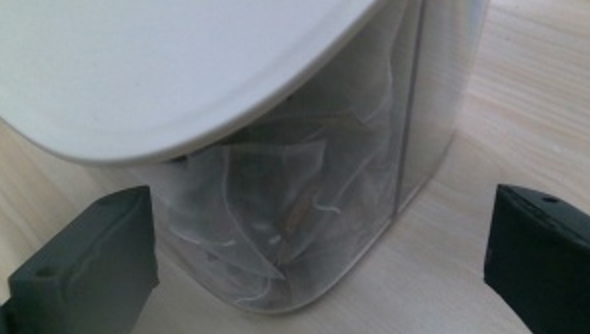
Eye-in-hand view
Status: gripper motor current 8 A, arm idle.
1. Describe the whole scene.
A see-through container with rounded corners and a white top sits on a pale wood-grain surface. Crumpled, translucent material is visible through its side. Dark gripper fingers reach in from the left and right edges of the view.
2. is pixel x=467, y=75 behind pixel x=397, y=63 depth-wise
Yes.
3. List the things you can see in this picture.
A clear container with a white lid and crumpled translucent material inside, a light wood-grain surface, and two dark gripper fingers.
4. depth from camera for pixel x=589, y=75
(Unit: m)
0.236
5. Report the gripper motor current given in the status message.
The gripper motor current is 8 A.
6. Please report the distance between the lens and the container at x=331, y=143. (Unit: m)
0.115
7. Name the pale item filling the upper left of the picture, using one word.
Lid
